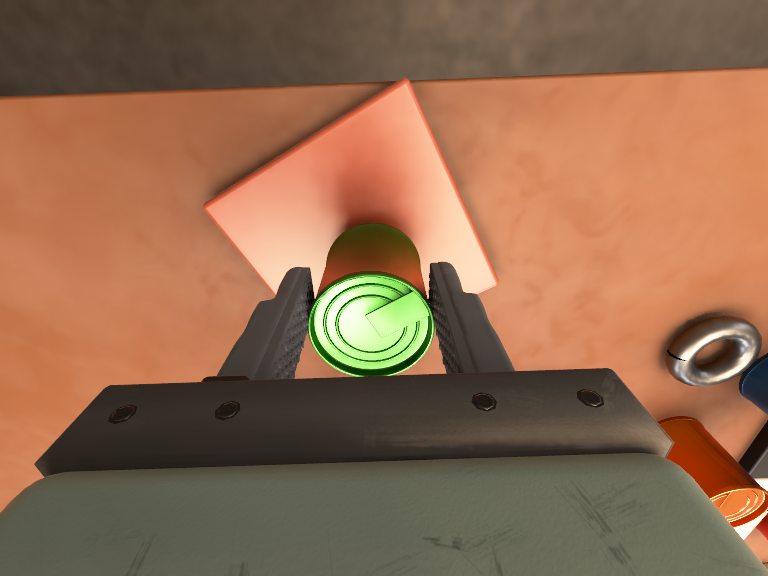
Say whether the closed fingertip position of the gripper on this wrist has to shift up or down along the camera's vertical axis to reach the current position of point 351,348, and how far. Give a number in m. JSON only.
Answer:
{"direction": "down", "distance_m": 0.029}

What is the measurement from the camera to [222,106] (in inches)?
7.14

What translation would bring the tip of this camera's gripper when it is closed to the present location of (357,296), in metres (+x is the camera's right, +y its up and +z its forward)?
(-0.005, -0.005, -0.018)

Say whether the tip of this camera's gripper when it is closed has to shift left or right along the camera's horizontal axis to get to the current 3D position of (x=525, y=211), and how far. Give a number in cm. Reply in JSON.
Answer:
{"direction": "right", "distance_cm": 8.9}

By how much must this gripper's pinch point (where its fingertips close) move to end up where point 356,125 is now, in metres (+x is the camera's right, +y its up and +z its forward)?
(-0.008, 0.078, 0.012)

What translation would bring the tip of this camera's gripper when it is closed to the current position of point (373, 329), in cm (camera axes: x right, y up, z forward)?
(0.1, -2.0, -1.0)

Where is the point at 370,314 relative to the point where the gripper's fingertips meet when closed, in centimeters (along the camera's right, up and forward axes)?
(0.0, -1.3, -1.6)

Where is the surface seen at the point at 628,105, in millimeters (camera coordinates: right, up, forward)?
(126, 94, 183)

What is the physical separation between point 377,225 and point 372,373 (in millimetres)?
76

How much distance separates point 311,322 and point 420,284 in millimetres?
49

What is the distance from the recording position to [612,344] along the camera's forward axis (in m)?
0.258

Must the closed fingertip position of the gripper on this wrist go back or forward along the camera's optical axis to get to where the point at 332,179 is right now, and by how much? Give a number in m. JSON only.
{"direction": "forward", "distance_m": 0.024}

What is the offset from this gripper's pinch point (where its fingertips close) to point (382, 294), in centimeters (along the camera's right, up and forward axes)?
(0.5, -0.5, -1.8)

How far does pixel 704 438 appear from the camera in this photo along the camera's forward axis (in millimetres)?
277

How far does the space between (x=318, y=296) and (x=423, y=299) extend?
0.137 feet

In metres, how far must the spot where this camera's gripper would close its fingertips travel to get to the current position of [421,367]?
0.125

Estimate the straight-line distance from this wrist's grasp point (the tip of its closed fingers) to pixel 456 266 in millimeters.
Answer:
71

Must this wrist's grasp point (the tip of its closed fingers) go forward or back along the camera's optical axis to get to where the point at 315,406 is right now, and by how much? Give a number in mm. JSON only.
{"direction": "back", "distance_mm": 94}

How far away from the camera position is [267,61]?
0.813 metres

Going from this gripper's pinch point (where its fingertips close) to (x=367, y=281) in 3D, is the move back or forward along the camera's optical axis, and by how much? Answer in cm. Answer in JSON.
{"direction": "back", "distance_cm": 2.1}
